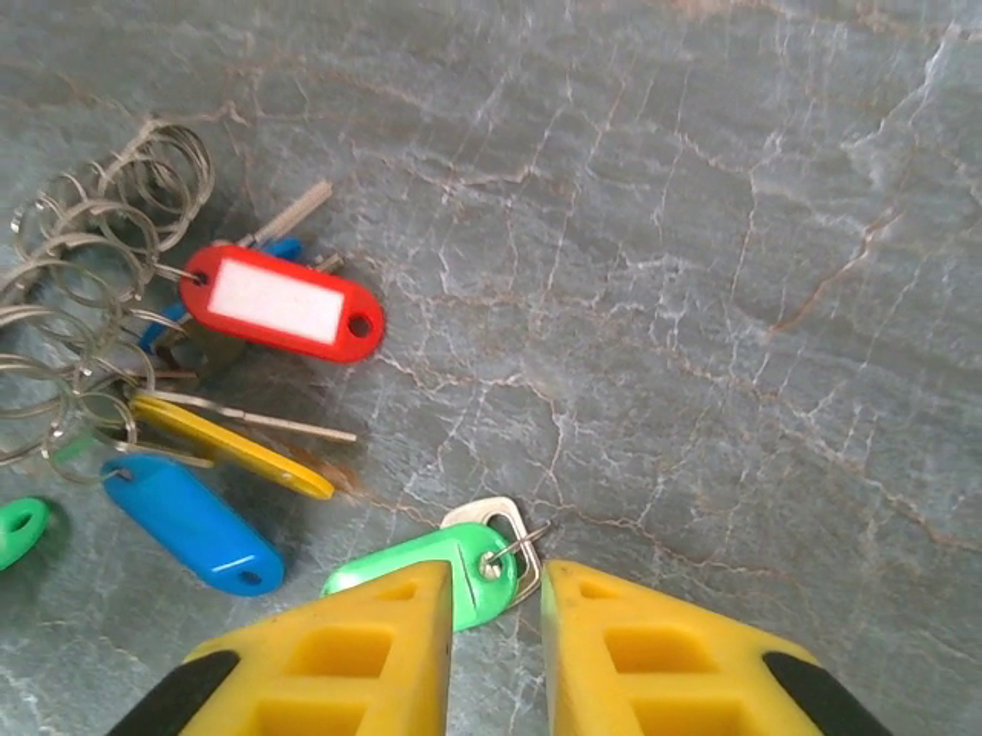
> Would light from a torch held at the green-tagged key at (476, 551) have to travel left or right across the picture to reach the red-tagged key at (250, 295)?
left
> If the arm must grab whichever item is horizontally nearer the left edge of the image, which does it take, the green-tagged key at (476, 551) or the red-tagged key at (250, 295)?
the red-tagged key
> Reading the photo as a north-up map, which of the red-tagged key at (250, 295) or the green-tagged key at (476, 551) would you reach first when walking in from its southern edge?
the green-tagged key
